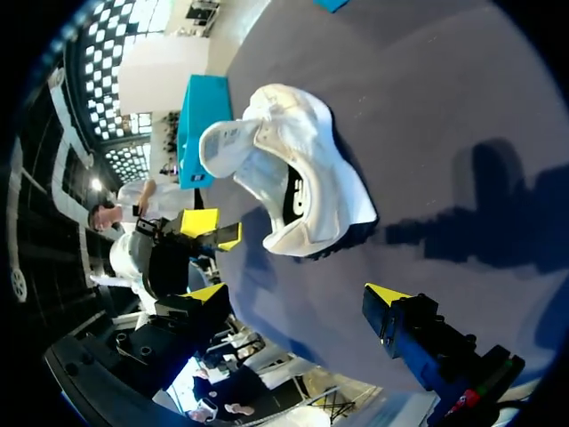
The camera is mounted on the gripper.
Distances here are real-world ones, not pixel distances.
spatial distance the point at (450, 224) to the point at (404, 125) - 112mm
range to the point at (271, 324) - 501mm
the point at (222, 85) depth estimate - 487mm
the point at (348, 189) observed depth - 200mm
